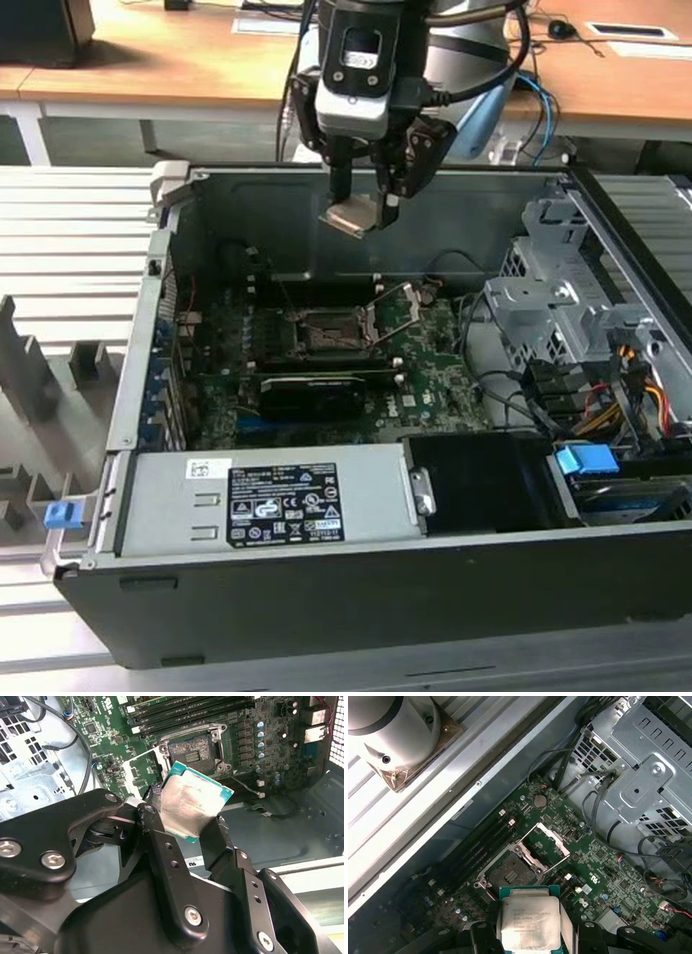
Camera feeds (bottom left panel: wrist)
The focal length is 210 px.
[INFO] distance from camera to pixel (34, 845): 62 mm
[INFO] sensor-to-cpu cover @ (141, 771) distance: 314 mm
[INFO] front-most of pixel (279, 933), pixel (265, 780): pixel (279, 933)
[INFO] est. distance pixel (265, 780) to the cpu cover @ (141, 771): 181 mm
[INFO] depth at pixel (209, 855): 135 mm
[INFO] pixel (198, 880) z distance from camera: 87 mm
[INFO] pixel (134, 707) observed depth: 247 mm
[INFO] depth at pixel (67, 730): 294 mm
